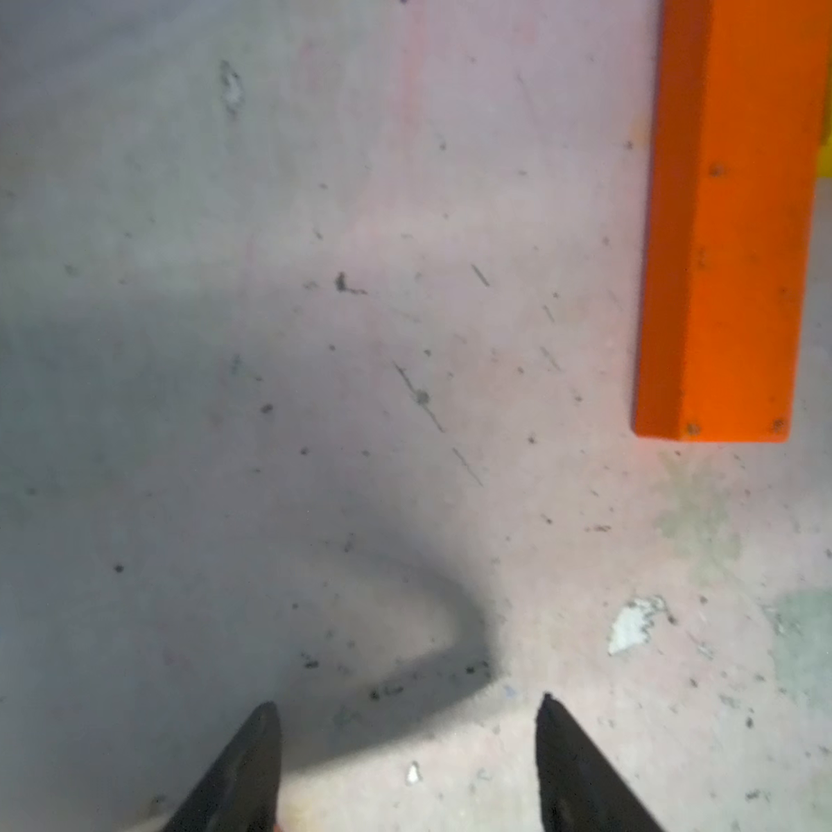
Q: For alignment with the orange block @ (744, 53), how should the TCP move sideways and vertically in the tool frame? A rough figure will do.
A: 6 centimetres right, 11 centimetres up
Q: Distance from the jaw tips to the orange block @ (744, 53) along the approach axis? A rough figure will do.
A: 5 centimetres
